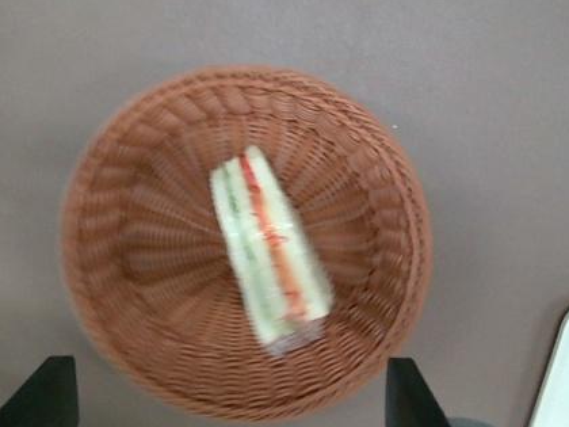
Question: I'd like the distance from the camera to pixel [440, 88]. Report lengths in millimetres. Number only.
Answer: 439

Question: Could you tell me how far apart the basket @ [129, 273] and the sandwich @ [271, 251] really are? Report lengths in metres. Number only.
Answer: 0.16

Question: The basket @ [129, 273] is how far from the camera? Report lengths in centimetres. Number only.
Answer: 46

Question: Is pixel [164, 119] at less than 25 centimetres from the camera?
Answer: no

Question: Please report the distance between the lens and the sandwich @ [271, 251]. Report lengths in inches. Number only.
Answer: 15

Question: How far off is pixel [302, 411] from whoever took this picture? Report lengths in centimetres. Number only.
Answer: 45

